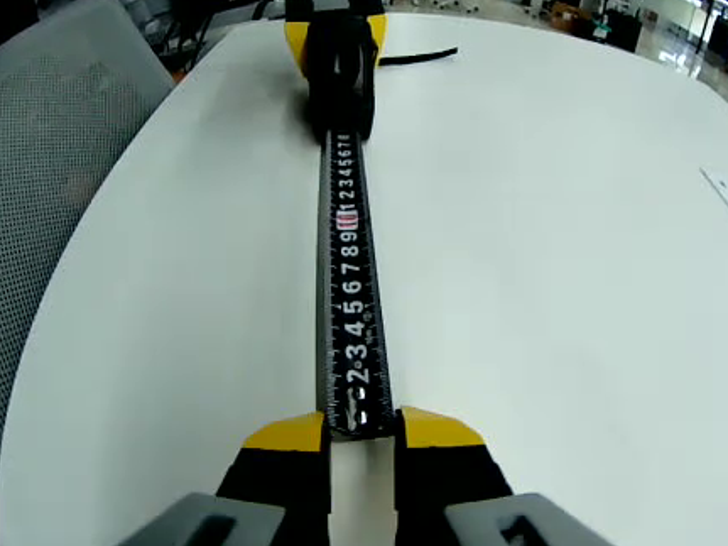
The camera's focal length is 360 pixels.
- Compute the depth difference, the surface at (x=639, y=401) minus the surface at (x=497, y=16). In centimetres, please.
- Roughly -297.3 centimetres.
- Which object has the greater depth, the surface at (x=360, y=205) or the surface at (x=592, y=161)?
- The surface at (x=592, y=161).
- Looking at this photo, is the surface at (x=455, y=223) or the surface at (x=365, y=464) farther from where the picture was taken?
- The surface at (x=455, y=223).
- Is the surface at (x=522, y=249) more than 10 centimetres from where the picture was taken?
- Yes.
